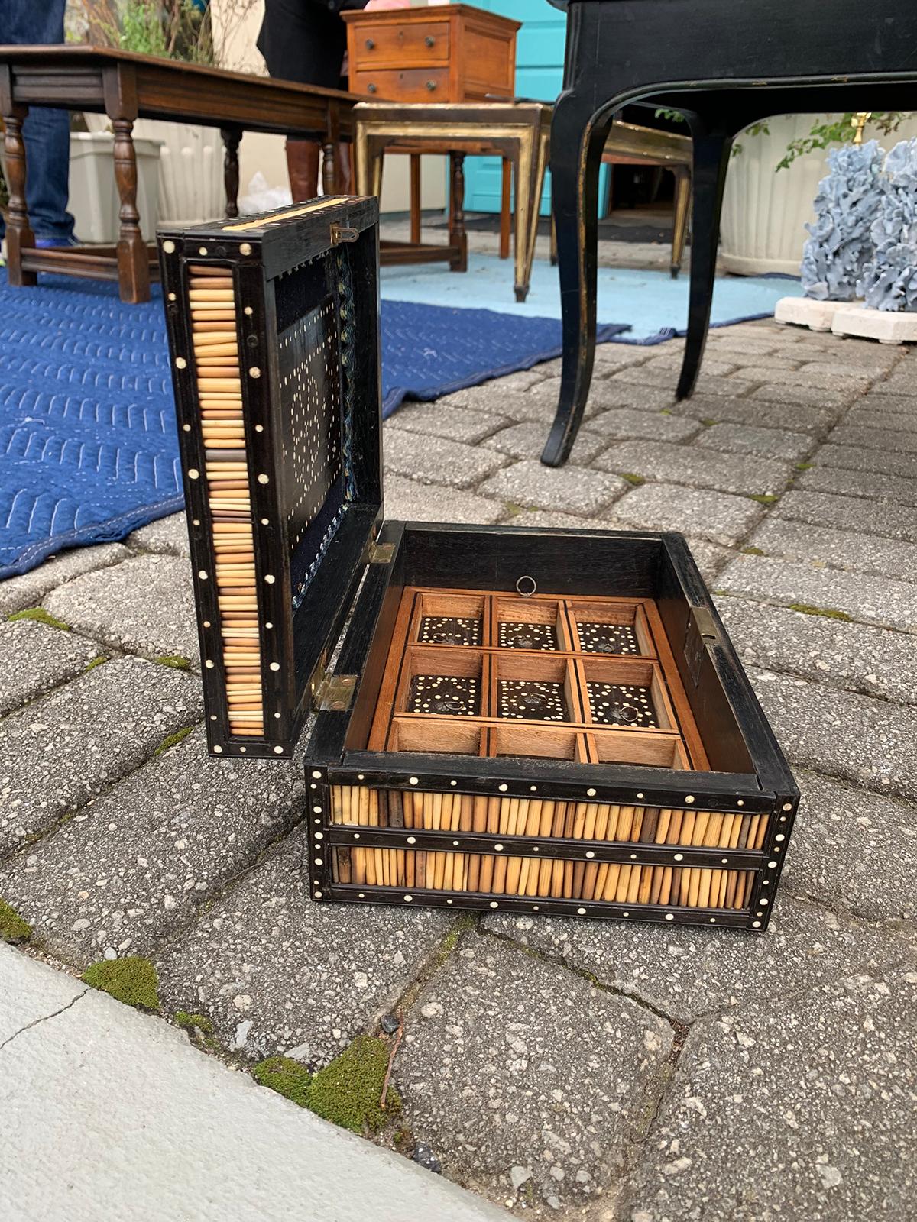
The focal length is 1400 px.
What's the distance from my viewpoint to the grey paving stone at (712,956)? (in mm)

641 millimetres

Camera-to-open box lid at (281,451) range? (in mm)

616 millimetres

